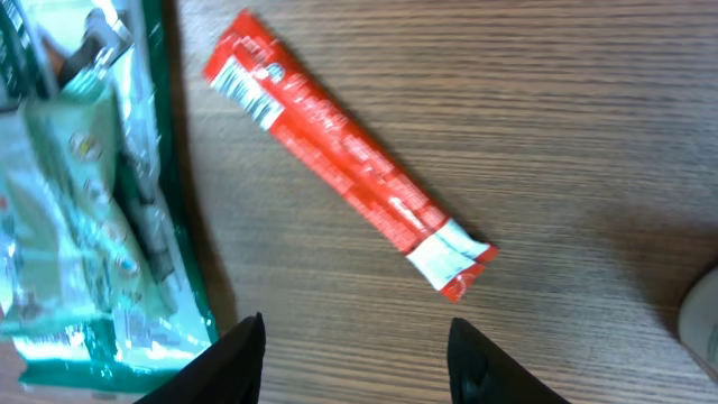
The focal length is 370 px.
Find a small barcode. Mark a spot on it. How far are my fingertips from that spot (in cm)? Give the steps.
Where the fingertips would meet: pixel (354, 335), depth ~ 9.5 cm
Small barcode: pixel (236, 84), depth ~ 15.4 cm
Forward = object depth - fingertip depth = 15.4 - 9.5 = 5.9 cm
Right of the fingertips ~ -5.1 cm
Down from the fingertips ~ -8.5 cm
Total distance = sqrt(forward**2 + right**2 + down**2) = sqrt(5.9**2 + (-5.1)**2 + (-8.5)**2) = 11.5 cm
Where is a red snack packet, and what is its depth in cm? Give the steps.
Pixel: (255, 73)
Opposite edges: (221, 39), (472, 281)
Size in pixels = sqrt((472 - 221)**2 + (281 - 39)**2) = 349 px
Physical size ~ 15.3 cm
Distance from the camera = focal length * physical size / size in pixels = 370 * 15.3 / 349 = 16.2 cm
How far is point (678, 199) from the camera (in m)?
0.149
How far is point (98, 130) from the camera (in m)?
0.152
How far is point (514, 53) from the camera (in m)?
0.141
